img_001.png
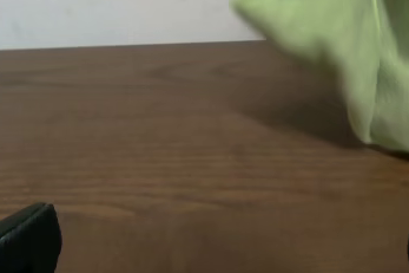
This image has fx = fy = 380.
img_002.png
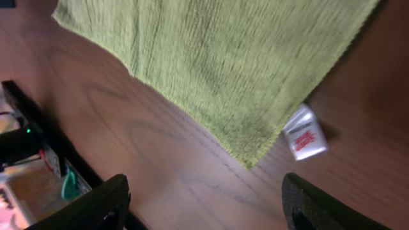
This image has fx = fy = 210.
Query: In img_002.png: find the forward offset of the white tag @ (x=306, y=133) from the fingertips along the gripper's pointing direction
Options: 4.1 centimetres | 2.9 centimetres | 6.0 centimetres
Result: 4.1 centimetres
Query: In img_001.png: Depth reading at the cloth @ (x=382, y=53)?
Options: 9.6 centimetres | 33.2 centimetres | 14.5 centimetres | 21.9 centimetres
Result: 33.2 centimetres
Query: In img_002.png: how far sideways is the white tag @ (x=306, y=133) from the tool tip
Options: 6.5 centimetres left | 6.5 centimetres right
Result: 6.5 centimetres right
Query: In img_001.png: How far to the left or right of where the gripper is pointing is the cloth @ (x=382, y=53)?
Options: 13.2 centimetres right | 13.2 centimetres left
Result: 13.2 centimetres right
